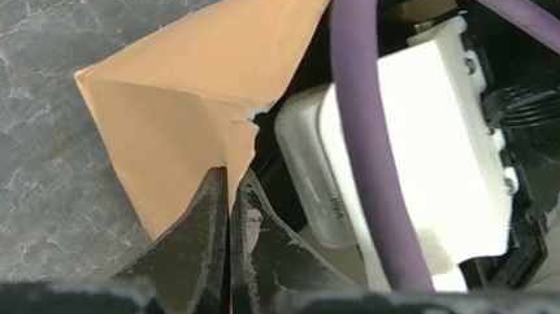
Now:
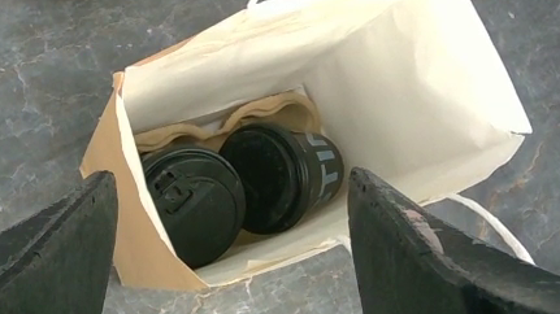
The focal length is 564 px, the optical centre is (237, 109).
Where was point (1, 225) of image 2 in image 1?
[2, 253]
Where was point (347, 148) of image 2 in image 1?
hidden
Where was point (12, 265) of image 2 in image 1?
on the gripper
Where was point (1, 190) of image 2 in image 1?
out of view
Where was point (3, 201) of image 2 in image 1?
out of view
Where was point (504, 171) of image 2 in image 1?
out of view
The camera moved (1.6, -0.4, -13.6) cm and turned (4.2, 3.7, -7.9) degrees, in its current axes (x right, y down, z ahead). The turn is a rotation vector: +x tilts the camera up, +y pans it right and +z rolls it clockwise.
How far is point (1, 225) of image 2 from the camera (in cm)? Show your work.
In image 1: (2, 253)
Lens distortion: small
Without the rotation = (2, 253) rotated by (-4.2, -3.7, 7.9) degrees = (-69, 265)
Parallax in x = -69 - 1 = -70 px
Pixels from centre = -69 - 237 = -306 px
Depth = (focal length × move right - pixels from centre × move ahead) / parallax = (564 × 1.6 - (-306) × (-13.6)) / (-70) = (902.4 - 4161.6) / (-70) = -3259.2 / (-70) = 46.6 cm
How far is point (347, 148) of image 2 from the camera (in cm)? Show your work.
In image 1: hidden, so can't triangulate
Estimated depth ≈ 49.5 cm
